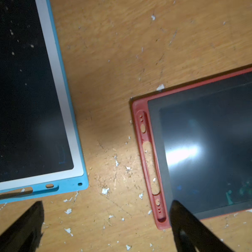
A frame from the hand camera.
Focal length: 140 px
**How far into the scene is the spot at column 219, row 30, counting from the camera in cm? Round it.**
14

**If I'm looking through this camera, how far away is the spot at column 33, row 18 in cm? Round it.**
11

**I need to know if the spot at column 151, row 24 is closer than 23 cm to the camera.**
yes

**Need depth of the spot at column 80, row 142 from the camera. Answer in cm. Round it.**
14

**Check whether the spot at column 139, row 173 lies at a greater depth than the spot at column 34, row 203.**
yes

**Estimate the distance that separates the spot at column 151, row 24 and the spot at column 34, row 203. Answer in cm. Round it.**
16

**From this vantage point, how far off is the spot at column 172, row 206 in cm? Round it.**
9

